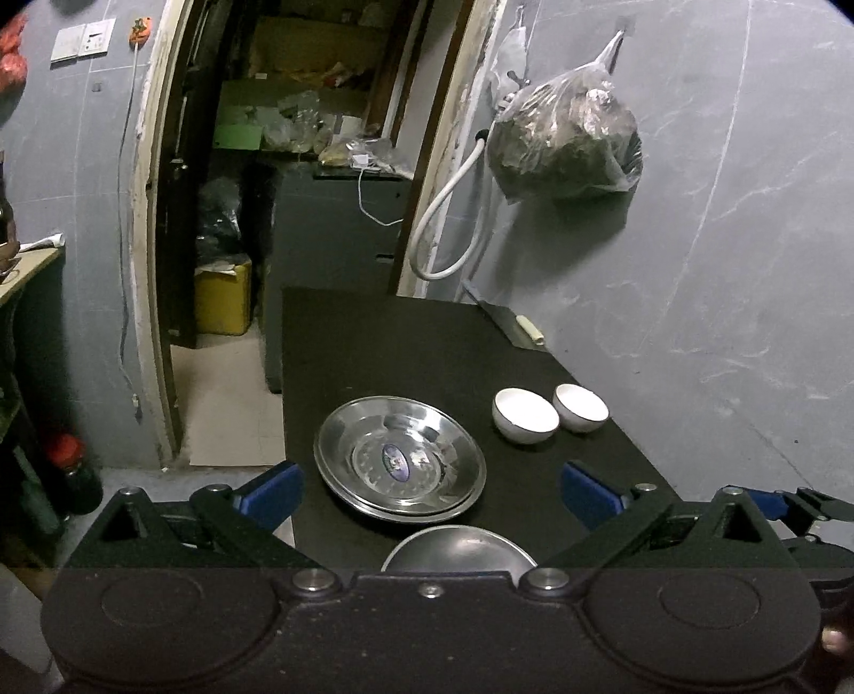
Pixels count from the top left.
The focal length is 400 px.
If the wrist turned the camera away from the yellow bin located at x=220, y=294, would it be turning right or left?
Right
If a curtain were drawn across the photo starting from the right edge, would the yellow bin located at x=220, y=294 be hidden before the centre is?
No
